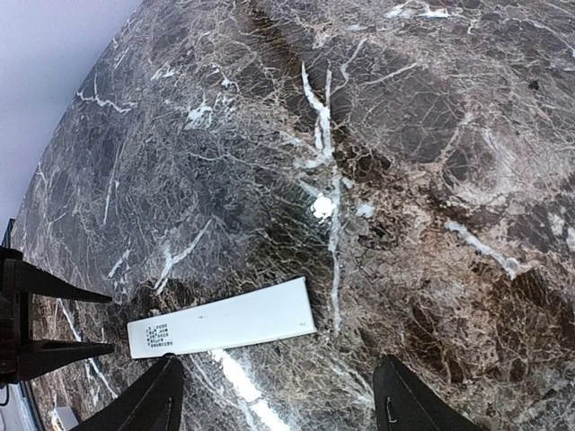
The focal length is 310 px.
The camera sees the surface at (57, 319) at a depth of 11 inches.
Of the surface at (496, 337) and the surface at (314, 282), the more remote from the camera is the surface at (314, 282).
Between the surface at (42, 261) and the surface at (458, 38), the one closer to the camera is the surface at (458, 38).
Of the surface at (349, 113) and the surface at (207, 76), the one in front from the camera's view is the surface at (349, 113).
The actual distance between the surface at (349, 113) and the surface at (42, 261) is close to 17 inches.
